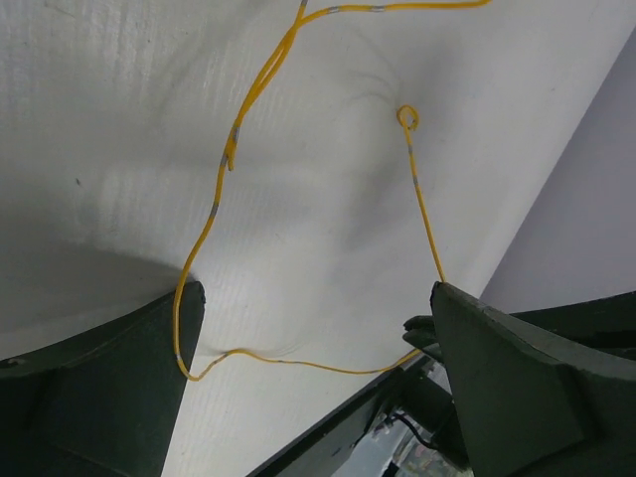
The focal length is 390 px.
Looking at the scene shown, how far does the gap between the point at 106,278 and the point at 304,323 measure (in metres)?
0.133

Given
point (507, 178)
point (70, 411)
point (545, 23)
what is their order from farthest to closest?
point (507, 178) > point (545, 23) > point (70, 411)

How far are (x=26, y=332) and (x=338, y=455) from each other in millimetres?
441

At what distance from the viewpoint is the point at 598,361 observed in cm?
7.4

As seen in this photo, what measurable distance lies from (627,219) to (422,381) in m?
0.447

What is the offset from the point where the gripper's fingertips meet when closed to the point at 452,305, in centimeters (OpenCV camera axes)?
(4.5, 0.2, -2.7)

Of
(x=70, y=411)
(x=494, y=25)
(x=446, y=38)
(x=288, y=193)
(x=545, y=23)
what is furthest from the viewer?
(x=545, y=23)

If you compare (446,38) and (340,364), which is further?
(340,364)

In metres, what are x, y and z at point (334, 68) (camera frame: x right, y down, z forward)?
(0.006, -0.065, 0.141)

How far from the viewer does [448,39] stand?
18.5cm

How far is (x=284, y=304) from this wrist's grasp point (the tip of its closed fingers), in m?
0.059

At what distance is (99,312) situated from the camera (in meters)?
0.123

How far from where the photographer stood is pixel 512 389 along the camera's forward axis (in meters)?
0.084

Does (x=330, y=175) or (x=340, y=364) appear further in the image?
(x=340, y=364)

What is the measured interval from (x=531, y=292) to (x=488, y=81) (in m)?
0.619

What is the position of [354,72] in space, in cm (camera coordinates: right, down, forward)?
(1.4, -6.7, 14.9)

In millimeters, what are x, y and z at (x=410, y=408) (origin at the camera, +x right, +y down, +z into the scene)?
(133, 230, 548)

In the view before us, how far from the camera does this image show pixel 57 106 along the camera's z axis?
0.284ft

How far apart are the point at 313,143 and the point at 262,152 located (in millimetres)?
26

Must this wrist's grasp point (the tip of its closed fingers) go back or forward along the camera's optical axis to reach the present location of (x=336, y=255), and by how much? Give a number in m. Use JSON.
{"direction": "forward", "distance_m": 0.067}

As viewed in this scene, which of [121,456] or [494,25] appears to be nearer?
[121,456]

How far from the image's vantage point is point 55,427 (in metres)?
0.065

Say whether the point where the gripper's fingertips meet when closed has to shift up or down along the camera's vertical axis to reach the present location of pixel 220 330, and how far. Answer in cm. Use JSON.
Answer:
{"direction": "down", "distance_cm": 2.1}

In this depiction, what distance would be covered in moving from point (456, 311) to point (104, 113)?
0.111m

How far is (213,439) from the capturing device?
0.751 ft

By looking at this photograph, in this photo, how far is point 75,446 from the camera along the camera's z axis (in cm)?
7.1

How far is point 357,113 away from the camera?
16.4 cm
